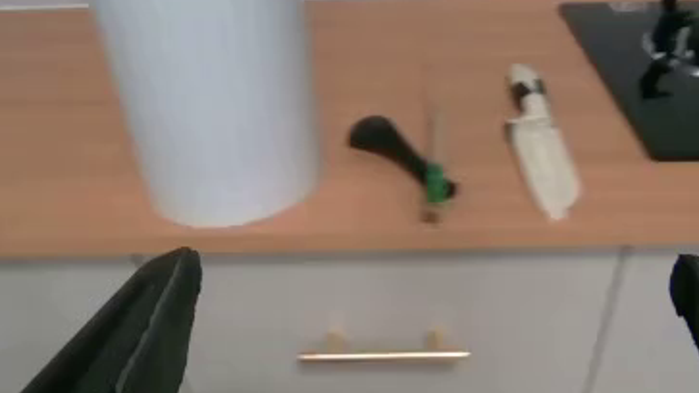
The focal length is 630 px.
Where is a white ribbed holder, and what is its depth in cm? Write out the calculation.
Position in the image: (199, 76)
Endpoints: (118, 88), (309, 62)
Size in the image = sqrt((309 - 118)^2 + (88 - 62)^2) = 193 px
Actual size ≈ 12.8 cm
Distance = focal length * actual size / size in the image = 630 * 12.8 / 193 = 41.8 cm
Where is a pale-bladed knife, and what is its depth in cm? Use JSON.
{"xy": [542, 133], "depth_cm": 53.6}
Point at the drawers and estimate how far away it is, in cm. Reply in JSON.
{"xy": [382, 353], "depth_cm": 54.0}
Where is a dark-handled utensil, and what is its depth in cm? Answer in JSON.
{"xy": [401, 153], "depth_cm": 50.8}
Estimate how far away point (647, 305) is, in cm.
51.8
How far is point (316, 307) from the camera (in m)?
0.524
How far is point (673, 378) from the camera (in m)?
0.582
